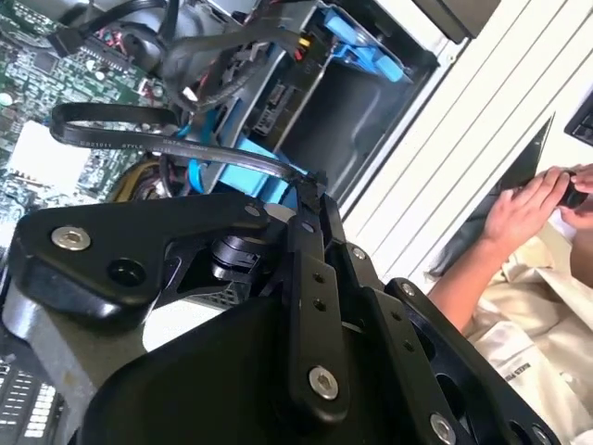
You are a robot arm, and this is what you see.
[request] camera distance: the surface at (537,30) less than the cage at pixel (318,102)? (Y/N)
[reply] N
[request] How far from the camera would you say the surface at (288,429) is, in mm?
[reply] approx. 60 mm
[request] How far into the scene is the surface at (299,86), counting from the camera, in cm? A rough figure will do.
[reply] approx. 18 cm
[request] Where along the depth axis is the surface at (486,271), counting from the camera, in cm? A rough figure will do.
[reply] approx. 62 cm
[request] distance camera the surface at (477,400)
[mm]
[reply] approx. 84 mm
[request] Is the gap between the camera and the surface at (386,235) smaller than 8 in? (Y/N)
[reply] N
